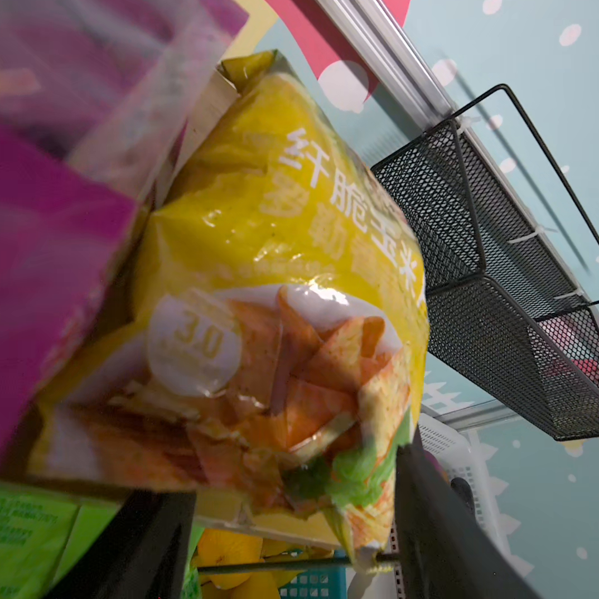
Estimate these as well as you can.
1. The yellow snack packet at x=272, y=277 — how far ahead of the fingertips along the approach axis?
12 mm
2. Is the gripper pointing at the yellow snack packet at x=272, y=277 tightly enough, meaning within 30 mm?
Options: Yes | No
No
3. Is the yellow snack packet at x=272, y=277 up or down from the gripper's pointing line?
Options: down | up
up
